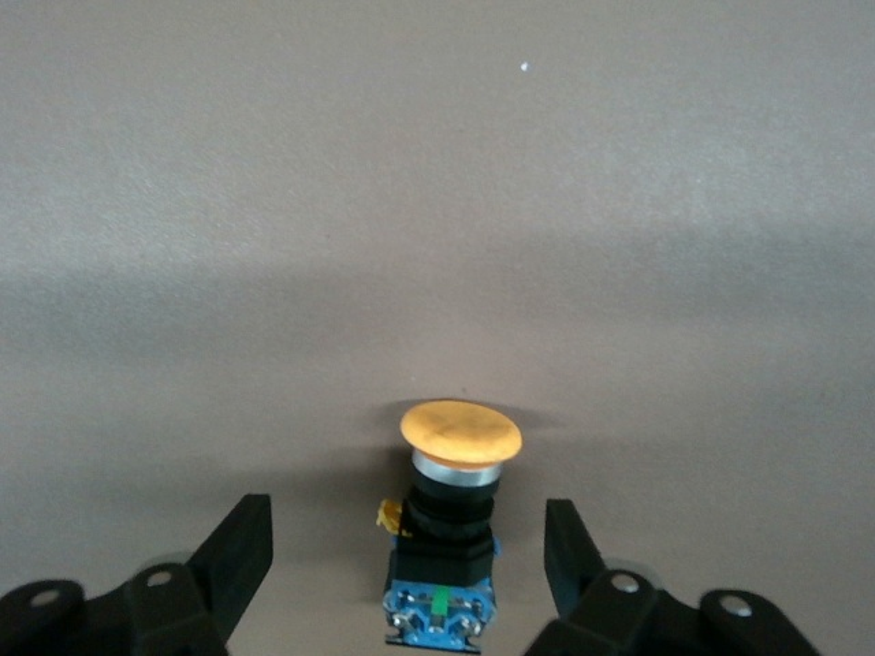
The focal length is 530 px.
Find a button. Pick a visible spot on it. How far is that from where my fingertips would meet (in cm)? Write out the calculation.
Where the fingertips would meet: at (408, 534), depth ≈ 16.4 cm
Button: at (446, 525), depth ≈ 16.4 cm
Ahead = object depth - fingertip depth = 16.4 - 16.4 = 0.0 cm
Right of the fingertips ≈ 1.2 cm
Down from the fingertips ≈ -0.3 cm
Distance = √(ahead² + right² + down²) = √(0.0² + 1.2² + (-0.3)²) = 1.2 cm
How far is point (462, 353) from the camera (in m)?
0.183
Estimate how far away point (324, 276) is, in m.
0.179
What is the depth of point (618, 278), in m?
0.179
